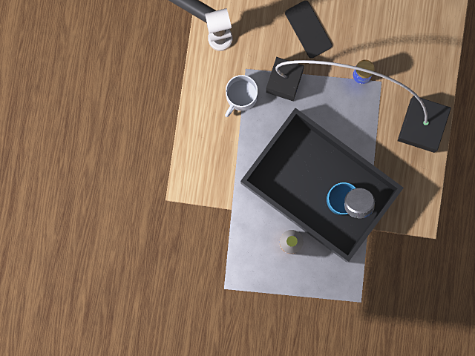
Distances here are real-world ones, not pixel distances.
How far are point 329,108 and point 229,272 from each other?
0.56 m

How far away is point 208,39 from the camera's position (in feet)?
14.08

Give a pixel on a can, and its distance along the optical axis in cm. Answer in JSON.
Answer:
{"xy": [359, 202], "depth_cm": 415.2}

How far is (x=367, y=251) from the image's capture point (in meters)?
5.04

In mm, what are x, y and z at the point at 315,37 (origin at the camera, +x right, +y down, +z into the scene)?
(228, -410, 4313)

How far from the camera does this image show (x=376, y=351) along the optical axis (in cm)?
502.2

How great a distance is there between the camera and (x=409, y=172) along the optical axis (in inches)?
168.98

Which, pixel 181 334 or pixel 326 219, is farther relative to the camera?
pixel 181 334

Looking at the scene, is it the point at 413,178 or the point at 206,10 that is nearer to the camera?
the point at 206,10

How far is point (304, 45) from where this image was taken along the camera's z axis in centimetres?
431.2

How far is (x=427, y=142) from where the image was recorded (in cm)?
420.3

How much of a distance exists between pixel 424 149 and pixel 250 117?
0.51m

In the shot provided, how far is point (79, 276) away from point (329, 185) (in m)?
1.16

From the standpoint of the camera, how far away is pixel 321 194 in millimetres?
4287

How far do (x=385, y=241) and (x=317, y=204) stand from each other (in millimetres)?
820

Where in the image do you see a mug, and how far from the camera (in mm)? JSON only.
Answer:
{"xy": [240, 93], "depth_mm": 4309}

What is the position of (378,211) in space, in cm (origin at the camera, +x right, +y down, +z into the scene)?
(40.7, 9.5, 428.1)

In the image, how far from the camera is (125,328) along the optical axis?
504.0cm
